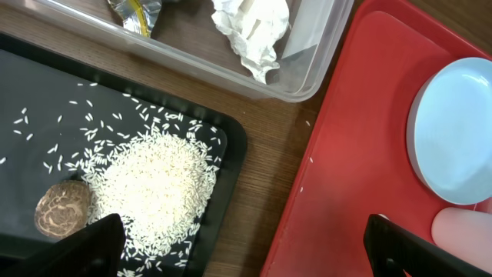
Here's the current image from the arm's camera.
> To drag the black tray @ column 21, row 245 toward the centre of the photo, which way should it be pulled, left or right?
right
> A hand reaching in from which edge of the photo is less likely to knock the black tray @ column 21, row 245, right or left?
right
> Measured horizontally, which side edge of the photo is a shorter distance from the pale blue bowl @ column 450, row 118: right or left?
right
